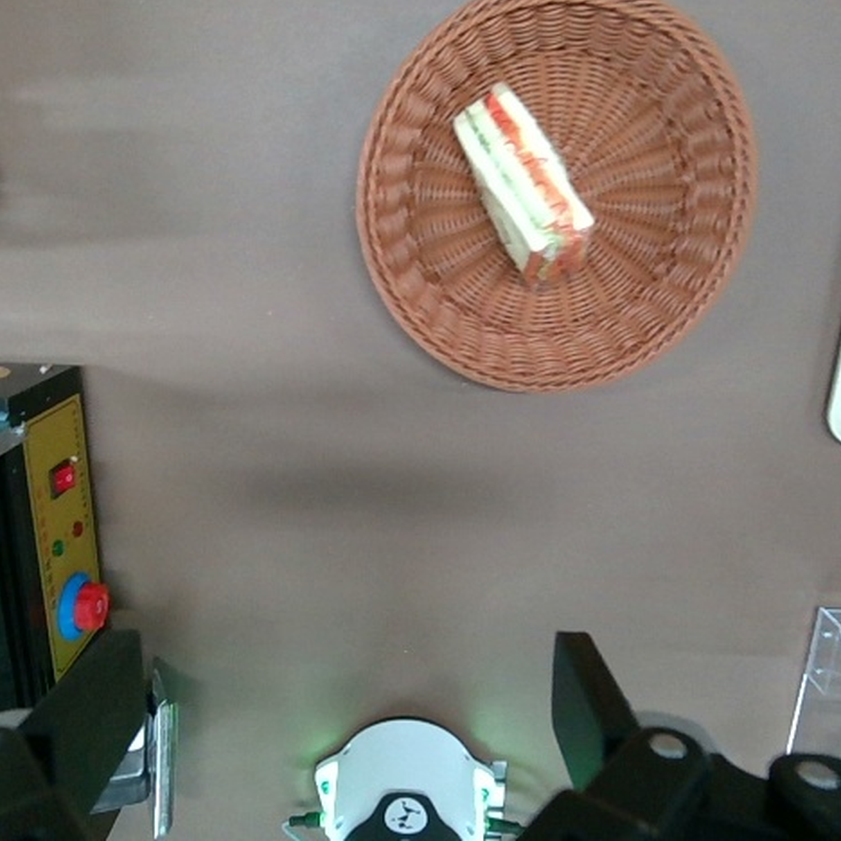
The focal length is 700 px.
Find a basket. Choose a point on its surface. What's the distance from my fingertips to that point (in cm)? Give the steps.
Where the fingertips would meet: pixel (353, 642), depth ~ 16.3 cm
Basket: pixel (419, 284), depth ~ 56.9 cm
Forward = object depth - fingertip depth = 56.9 - 16.3 = 40.6 cm
Right of the fingertips ~ 2.3 cm
Down from the fingertips ~ -16.2 cm
Straight-line distance = sqrt(forward**2 + right**2 + down**2) = sqrt(40.6**2 + 2.3**2 + (-16.2)**2) = 43.8 cm
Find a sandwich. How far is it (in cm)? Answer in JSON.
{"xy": [523, 185], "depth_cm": 46.7}
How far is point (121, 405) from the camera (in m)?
0.629
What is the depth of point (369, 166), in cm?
51.3
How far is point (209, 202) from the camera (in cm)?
57.6
